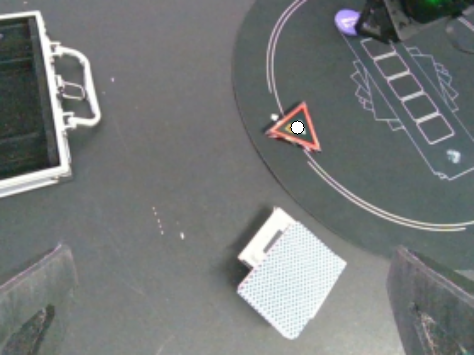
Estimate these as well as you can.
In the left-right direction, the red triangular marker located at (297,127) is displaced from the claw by 8 centimetres right.
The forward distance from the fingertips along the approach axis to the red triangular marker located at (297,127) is 31 centimetres.
